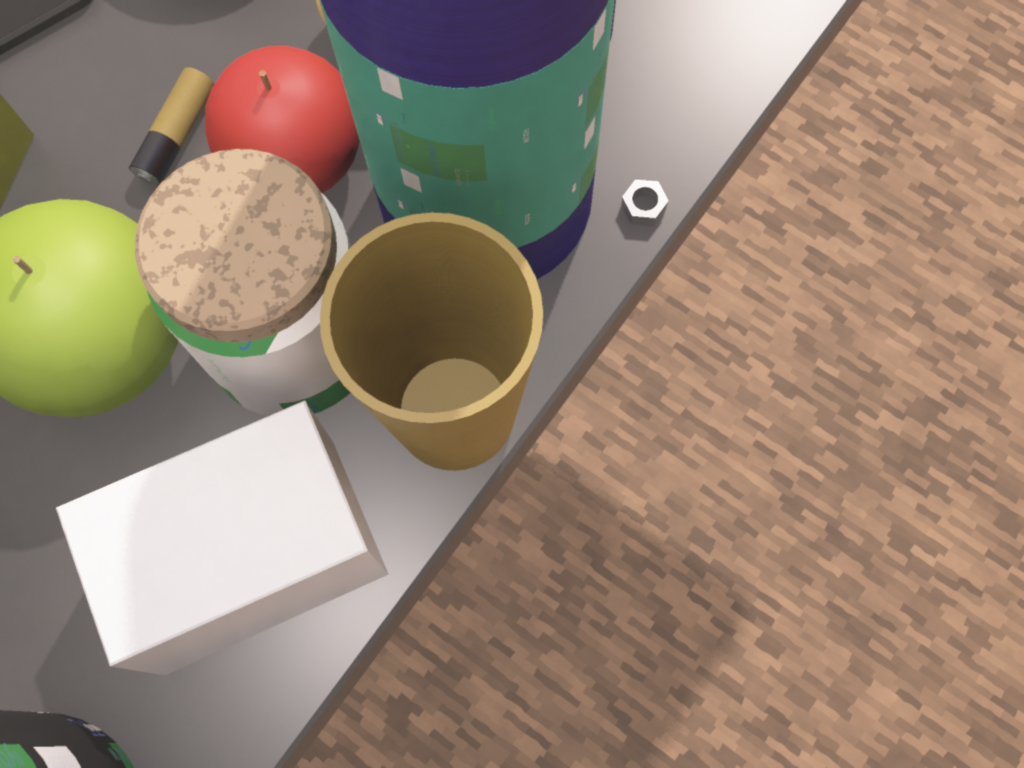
i need the depth for the battery near [171, 126]
(Unit: centimeters) Digits only. 48.1
What is the depth value of the cup near [435, 334], in centimeters? Digits only. 43.7
What is the distance between the camera and the jar near [245, 275], in centimeters? Digits only. 36.6
Estimate the distance from the camera to the box near [220, 543]. (Unit: centimeters) Digits only. 38.4
How far away from the viewer does the spot at [51, 234] sit, in centimeters? Digits only. 40.4
Relative to the camera, is the spot at [860, 511] farther off than the spot at [297, 291]? Answer yes or no. yes
